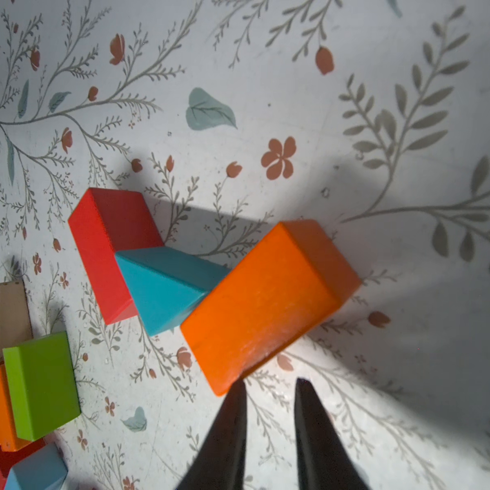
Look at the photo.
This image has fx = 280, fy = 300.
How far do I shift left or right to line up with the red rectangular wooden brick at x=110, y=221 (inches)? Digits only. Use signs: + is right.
-3
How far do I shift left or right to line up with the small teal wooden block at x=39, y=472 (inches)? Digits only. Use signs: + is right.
-7
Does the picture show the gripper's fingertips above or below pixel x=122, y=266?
below
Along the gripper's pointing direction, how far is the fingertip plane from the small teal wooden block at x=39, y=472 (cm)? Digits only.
5
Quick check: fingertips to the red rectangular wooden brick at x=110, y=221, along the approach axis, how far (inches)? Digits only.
2
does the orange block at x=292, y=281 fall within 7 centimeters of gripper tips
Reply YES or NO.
YES
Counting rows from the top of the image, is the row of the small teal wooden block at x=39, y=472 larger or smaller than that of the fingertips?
larger
